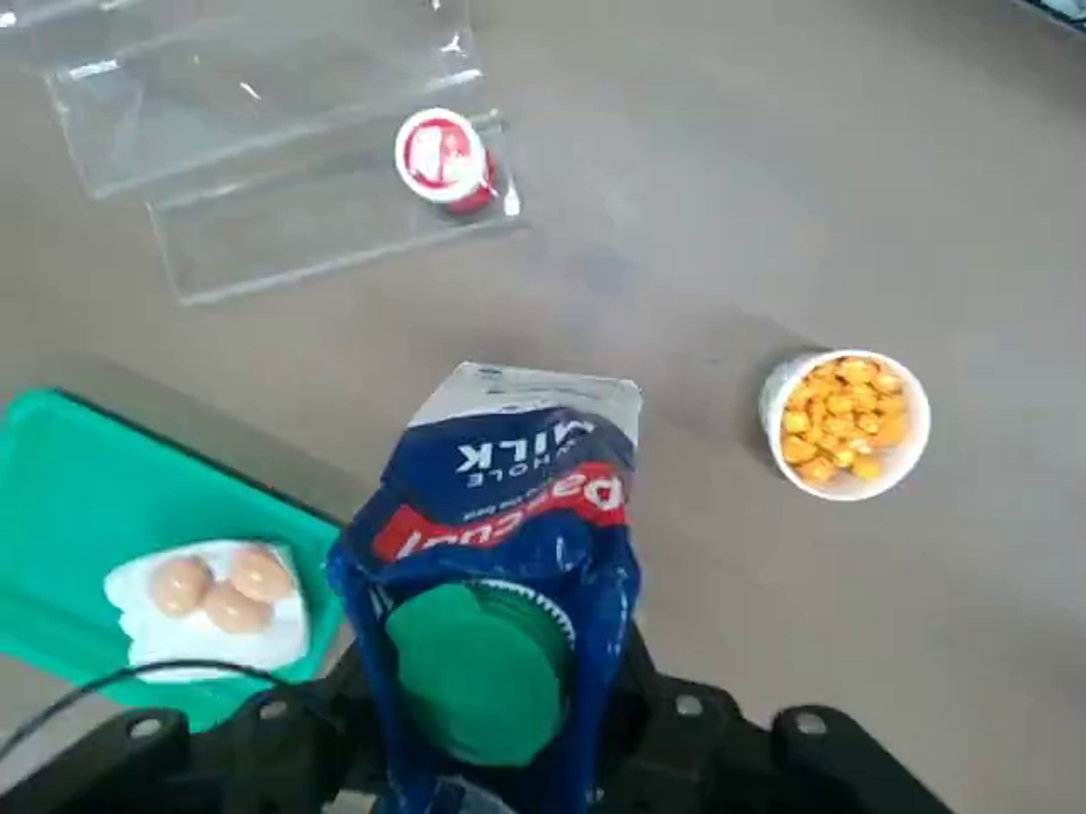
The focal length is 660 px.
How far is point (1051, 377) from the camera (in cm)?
54.0
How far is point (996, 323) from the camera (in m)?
0.532
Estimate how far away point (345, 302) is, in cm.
55.2
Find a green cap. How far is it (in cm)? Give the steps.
Pixel: (484, 652)
Edges: (399, 674), (565, 674)
Apparent size = 565 - 399 = 166 px
Real size: about 2.7 cm
Distance from the camera = focal length * real size / apparent size = 660 * 2.7 / 166 = 10.7 cm
